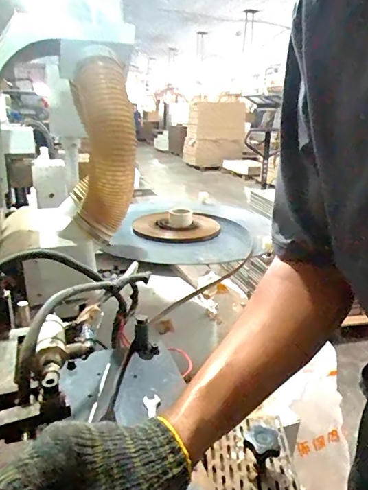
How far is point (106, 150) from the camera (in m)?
0.851
